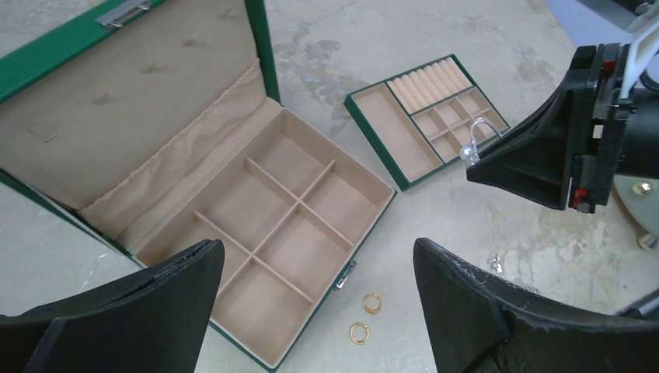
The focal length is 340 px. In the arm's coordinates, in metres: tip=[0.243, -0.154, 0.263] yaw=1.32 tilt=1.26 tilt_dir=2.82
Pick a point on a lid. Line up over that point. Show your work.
Lid: at (92, 120)
Spot straight below the gripper: (279, 300)
Gap right in the image ~ -0.142 m
Gap up in the image ~ 0.095 m
Image right, in the arm's axes = (cos(yaw), sin(yaw)) = (cos(1.32), sin(1.32)) = (0.248, 0.969)
Image up, in the arm's axes = (-sin(yaw), cos(yaw)) = (-0.969, 0.248)
Move = gap right * image right + gap up * image up = -0.142 * (0.248, 0.969) + 0.095 * (-0.969, 0.248) = (-0.127, -0.114) m
Goal = tip + move = (0.243, -0.154) + (-0.127, -0.114) = (0.116, -0.268) m
Distance to move = sqrt((-0.127)**2 + (-0.114)**2) = 0.171 m
Lined up before moving (within 0.02 m)? 0.171 >= 0.02, so no
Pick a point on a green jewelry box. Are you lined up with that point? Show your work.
Green jewelry box: at (154, 143)
Spot straight below the gripper: (279, 300)
Gap right in the image ~ -0.119 m
Gap up in the image ~ 0.110 m
Image right, in the arm's axes = (cos(yaw), sin(yaw)) = (cos(1.32), sin(1.32)) = (0.248, 0.969)
Image up, in the arm's axes = (-sin(yaw), cos(yaw)) = (-0.969, 0.248)
Move = gap right * image right + gap up * image up = -0.119 * (0.248, 0.969) + 0.110 * (-0.969, 0.248) = (-0.136, -0.088) m
Goal = tip + move = (0.243, -0.154) + (-0.136, -0.088) = (0.107, -0.242) m
Distance to move = sqrt((-0.136)**2 + (-0.088)**2) = 0.162 m
Lined up (within 0.02 m)? 0.162 >= 0.02, so no
